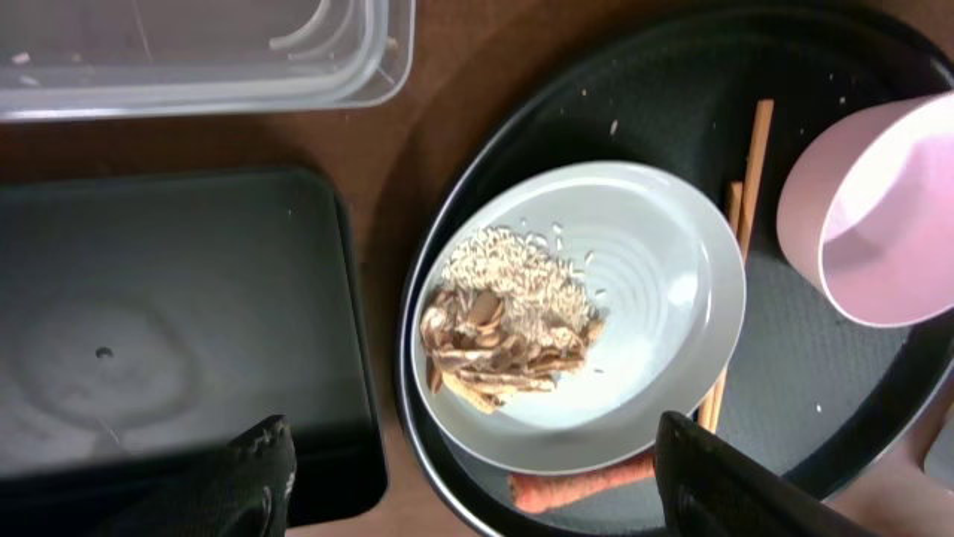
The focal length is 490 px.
Can you confirm the plate near 655,284 lies to the right of the end effector? Reply YES or NO.

YES.

